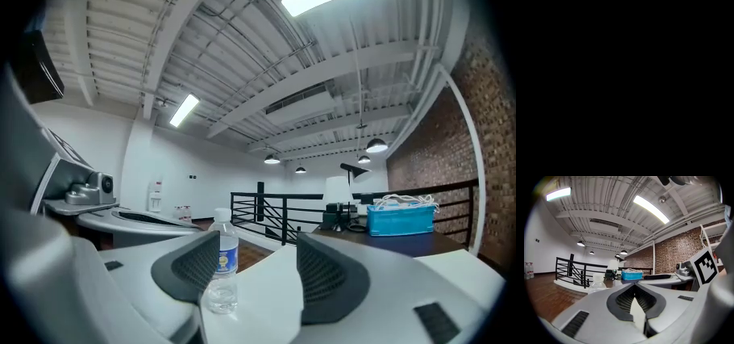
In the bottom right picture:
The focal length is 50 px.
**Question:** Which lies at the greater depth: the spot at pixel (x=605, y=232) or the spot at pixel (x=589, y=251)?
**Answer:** spot at pixel (x=589, y=251)

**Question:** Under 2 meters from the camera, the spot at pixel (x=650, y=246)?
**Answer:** No.

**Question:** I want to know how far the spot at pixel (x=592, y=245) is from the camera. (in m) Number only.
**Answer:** 3.91

